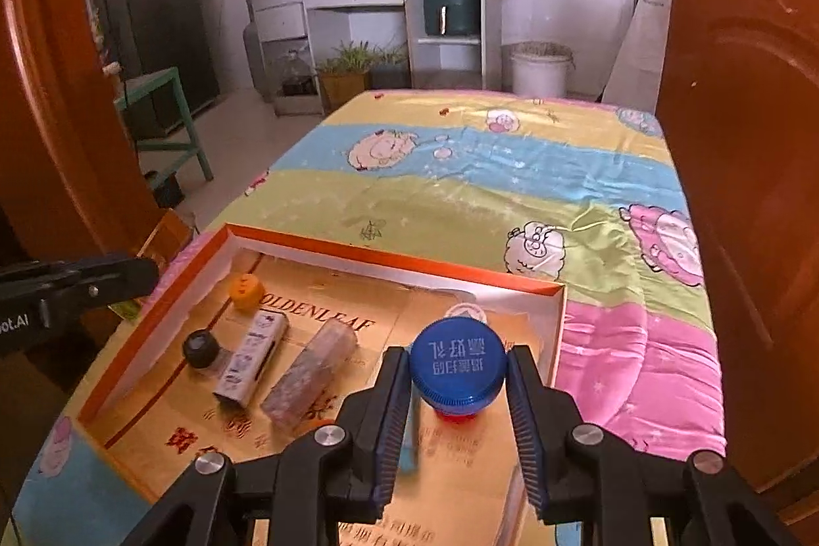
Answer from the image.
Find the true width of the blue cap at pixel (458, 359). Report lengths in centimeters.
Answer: 2.8
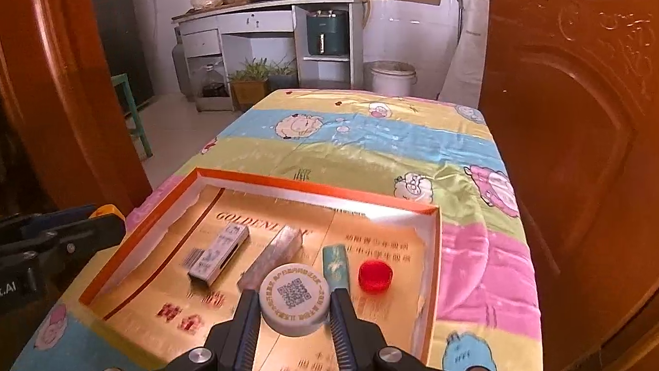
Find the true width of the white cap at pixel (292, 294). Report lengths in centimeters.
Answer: 2.8
